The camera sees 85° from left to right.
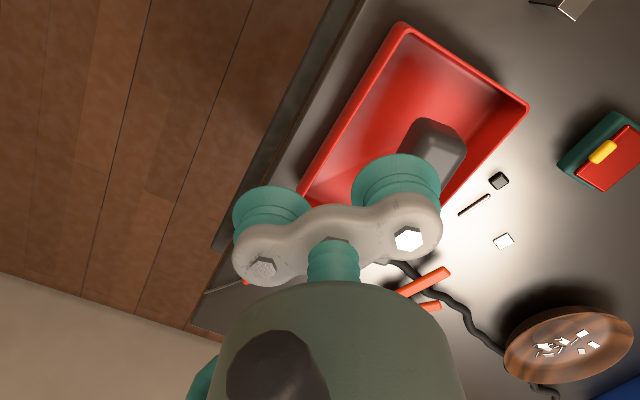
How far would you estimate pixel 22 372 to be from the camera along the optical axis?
1.509 metres

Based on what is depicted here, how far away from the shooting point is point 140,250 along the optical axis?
1.662m

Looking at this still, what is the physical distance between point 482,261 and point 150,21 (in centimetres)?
118.7

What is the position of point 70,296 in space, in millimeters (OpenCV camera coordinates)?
(-1314, 508, 1836)

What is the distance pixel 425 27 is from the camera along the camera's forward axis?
0.393 m

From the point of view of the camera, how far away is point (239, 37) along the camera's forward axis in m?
1.139

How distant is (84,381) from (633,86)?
2.104 m

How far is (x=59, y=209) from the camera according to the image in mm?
1539

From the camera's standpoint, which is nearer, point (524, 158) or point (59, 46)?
point (524, 158)

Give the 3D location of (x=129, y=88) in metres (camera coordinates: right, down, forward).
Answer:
(-0.677, -0.396, 1.238)

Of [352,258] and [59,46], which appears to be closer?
[352,258]

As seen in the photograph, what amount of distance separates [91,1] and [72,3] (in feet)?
0.206

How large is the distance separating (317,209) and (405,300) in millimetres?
50

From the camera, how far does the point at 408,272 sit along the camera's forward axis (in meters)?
0.581

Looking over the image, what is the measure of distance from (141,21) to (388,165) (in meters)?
1.292

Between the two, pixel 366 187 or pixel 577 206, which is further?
pixel 577 206

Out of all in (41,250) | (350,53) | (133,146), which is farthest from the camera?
(41,250)

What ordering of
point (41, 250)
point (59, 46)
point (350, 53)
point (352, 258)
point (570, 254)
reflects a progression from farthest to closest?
point (41, 250), point (59, 46), point (570, 254), point (350, 53), point (352, 258)

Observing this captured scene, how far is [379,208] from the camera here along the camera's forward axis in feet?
0.357

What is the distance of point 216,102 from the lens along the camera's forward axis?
126.0cm

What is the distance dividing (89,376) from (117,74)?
53.85 inches

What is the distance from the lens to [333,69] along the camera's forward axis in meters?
0.420

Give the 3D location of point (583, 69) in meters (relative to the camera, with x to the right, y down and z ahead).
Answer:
(0.313, -0.155, 0.414)
